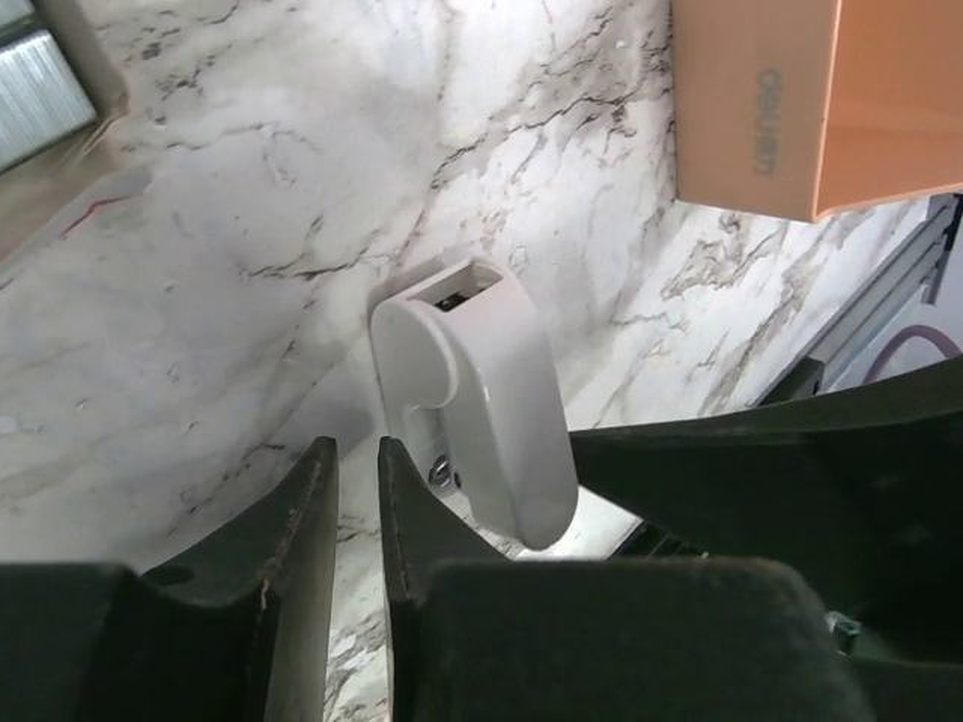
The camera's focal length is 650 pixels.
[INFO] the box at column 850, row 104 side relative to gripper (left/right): right
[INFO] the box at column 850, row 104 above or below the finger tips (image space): above
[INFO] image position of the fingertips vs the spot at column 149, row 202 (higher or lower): lower
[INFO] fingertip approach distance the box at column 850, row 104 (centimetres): 12.3
